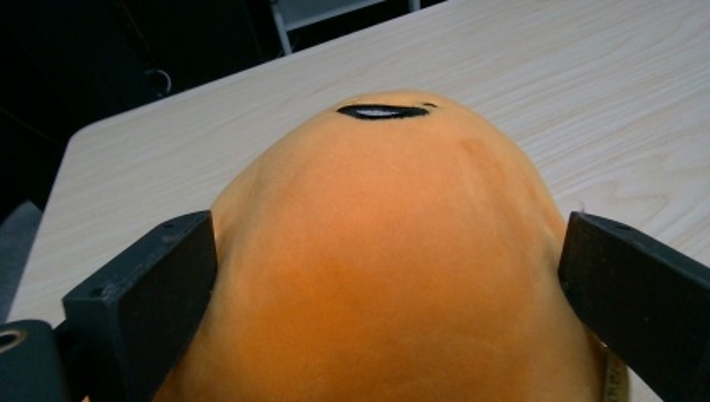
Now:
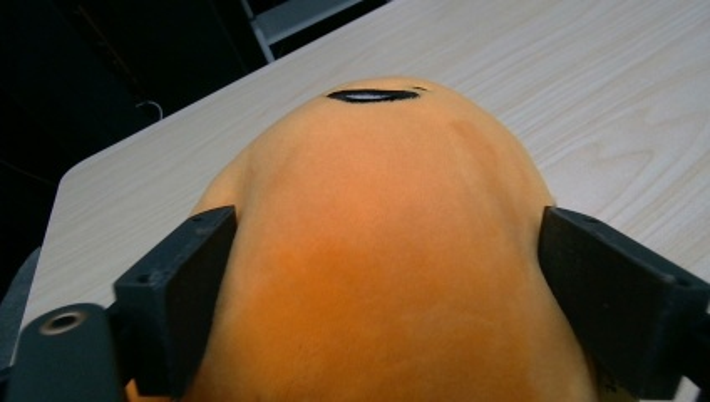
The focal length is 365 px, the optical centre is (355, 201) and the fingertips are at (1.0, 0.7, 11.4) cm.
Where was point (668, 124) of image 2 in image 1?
[686, 173]
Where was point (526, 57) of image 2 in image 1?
[552, 86]
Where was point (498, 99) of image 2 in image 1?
[520, 124]
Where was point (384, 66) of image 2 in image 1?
[409, 73]
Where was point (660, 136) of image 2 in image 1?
[677, 183]
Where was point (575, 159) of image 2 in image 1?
[591, 195]
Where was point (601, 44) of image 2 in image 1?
[628, 84]
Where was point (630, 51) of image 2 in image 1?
[655, 95]
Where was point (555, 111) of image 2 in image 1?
[575, 144]
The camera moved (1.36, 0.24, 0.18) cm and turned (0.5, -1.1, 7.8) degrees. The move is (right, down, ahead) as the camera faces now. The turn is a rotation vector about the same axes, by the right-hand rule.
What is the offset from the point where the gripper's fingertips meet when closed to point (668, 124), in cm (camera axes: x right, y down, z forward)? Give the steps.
Match in image 1: (686, 173)
Lens distortion: small
Without the rotation = (686, 173) rotated by (-0.5, 1.1, -7.8) degrees = (692, 130)
Shift in x = 692 - 668 = 24 px
Pixels from centre = 692 - 355 = 337 px
Depth = (focal length · move right - pixels from centre · move ahead) / shift = (365 · 1.36 - 337 · 0.18) / 24 = (496.4 - 60.66) / 24 = 435.74 / 24 = 18.2 cm
Right of the camera ≈ 15.9 cm
Down from the camera ≈ -3.8 cm
Offset = (right, down, depth) - fingertips = (15.9, -3.8, 18.2) - (1.0, 0.7, 11.4) = (14.9, -4.5, 6.8) cm
Between the fingers? no
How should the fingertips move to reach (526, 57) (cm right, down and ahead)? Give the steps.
Match in image 1: (552, 86)
Lens distortion: small
Without the rotation = (552, 86) rotated by (-0.5, 1.1, -7.8) degrees = (543, 62)
Shift in x = 543 - 526 = 17 px
Pixels from centre = 543 - 355 = 188 px
Depth = (focal length · move right - pixels from centre · move ahead) / shift = (365 · 1.36 - 188 · 0.18) / 17 = (496.4 - 33.84) / 17 = 462.56 / 17 = 27.2 cm
Right of the camera ≈ 12.9 cm
Down from the camera ≈ -10.8 cm
Offset = (right, down, depth) - fingertips = (12.9, -10.8, 27.2) - (1.0, 0.7, 11.4) = (11.9, -11.5, 15.8) cm
Between the fingers? no
